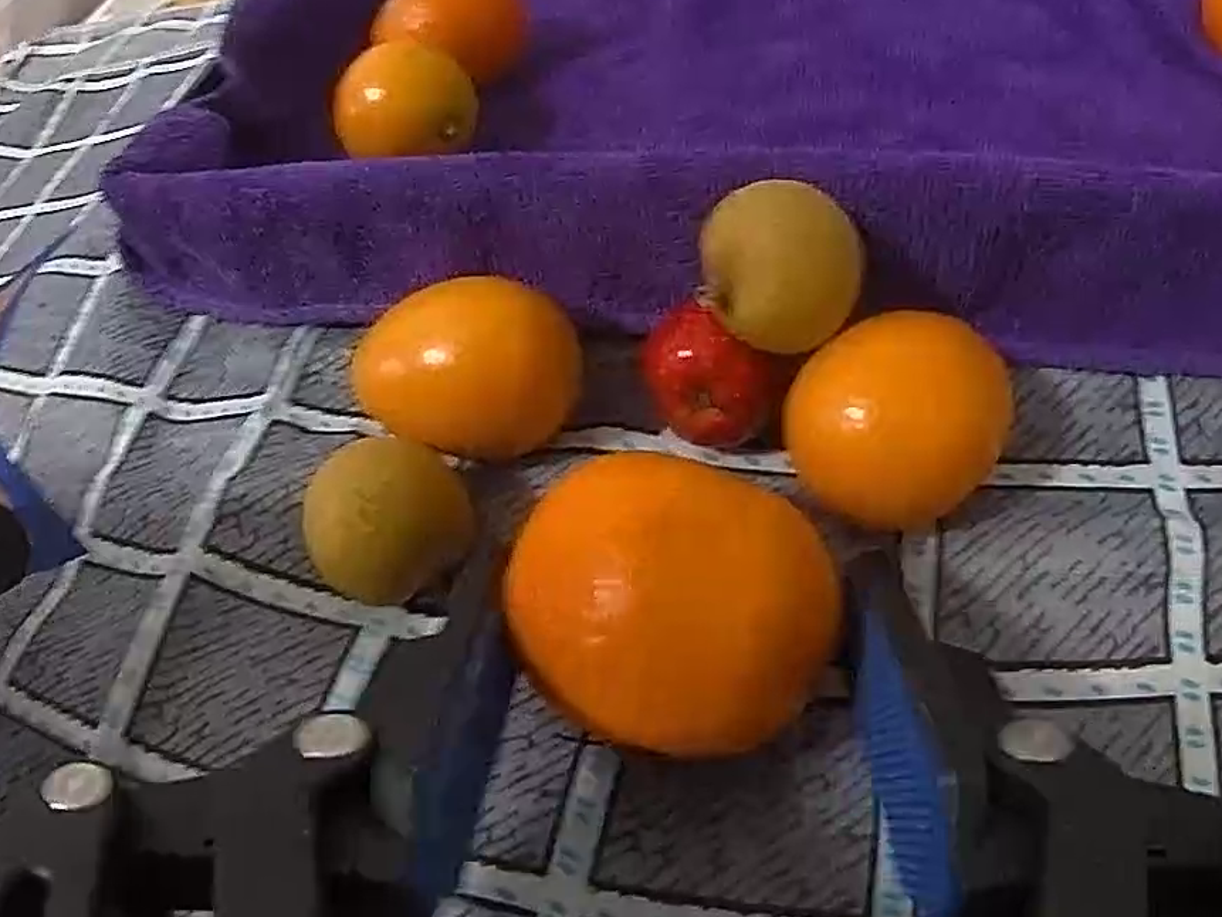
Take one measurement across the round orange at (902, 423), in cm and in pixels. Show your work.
Physical size ≈ 3.0 cm
Edges: (829, 342), (969, 497)
Size in the image = √((969 − 829)² + (497 − 342)²) = 209 px
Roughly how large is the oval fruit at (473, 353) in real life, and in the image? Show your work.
Physical size ≈ 3.0 cm
Edges: (441, 452), (498, 277)
Size in the image = √((498 − 441)² + (452 − 277)²) = 184 px
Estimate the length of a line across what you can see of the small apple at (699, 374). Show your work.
Physical size ≈ 2.4 cm
Edges: (649, 335), (766, 427)
Size in the image = √((766 − 649)² + (427 − 335)²) = 149 px
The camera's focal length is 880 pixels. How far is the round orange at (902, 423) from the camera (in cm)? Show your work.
Distance = focal length × physical size ÷ size in the image = 880 × 3.0 ÷ 209 = 12.6 cm
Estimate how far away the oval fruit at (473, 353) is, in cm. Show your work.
Distance = focal length × physical size ÷ size in the image = 880 × 3.0 ÷ 184 = 14.3 cm
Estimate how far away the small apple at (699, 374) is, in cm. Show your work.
Distance = focal length × physical size ÷ size in the image = 880 × 2.4 ÷ 149 = 14.2 cm
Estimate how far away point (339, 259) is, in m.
0.162
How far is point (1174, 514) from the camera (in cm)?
12.4
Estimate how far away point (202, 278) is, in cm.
17.7
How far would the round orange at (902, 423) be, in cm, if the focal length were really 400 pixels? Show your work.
Distance = focal length × physical size ÷ size in the image = 400 × 3.0 ÷ 209 = 5.7 cm
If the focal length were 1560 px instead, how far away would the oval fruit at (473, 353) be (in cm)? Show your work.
Distance = focal length × physical size ÷ size in the image = 1560 × 3.0 ÷ 184 = 25.4 cm
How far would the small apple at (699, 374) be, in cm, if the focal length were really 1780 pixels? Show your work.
Distance = focal length × physical size ÷ size in the image = 1780 × 2.4 ÷ 149 = 28.7 cm
